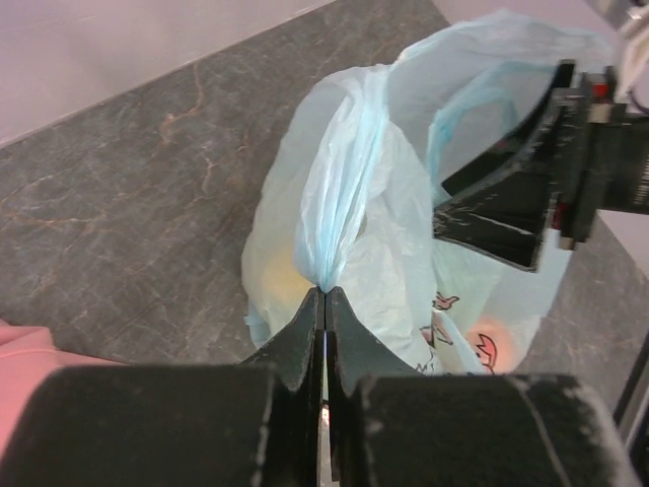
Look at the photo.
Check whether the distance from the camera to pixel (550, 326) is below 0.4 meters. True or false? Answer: False.
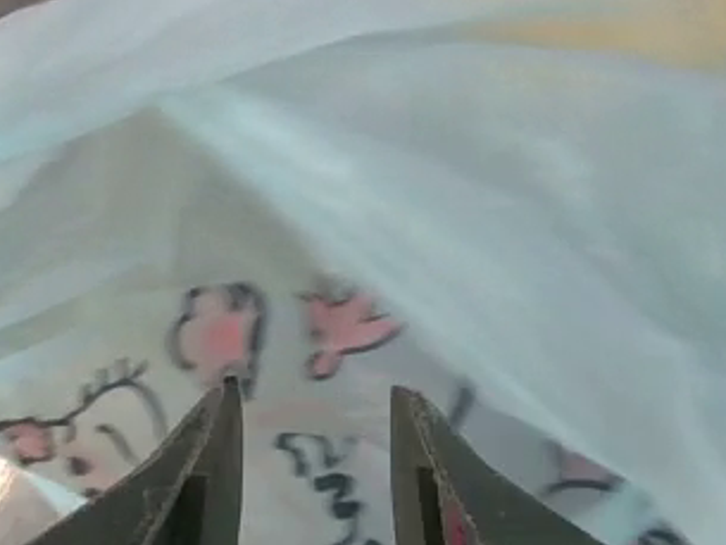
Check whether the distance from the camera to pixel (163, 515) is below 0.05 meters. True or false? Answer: False.
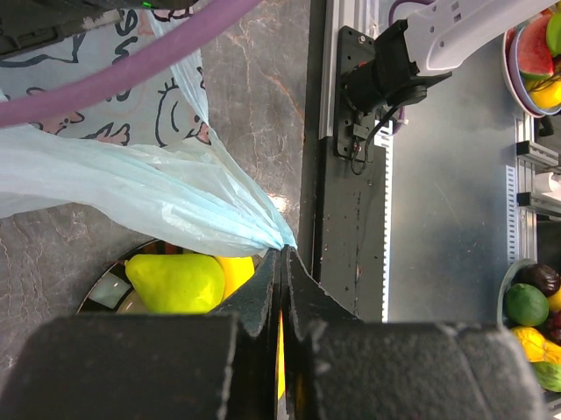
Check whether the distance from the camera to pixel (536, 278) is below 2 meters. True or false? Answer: True.
